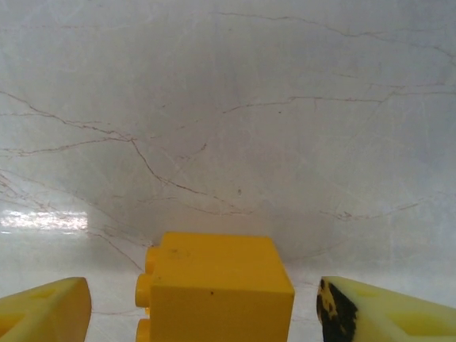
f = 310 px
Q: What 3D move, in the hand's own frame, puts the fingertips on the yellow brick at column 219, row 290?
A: Right: 0.004 metres, then up: 0.010 metres, then back: 0.008 metres.
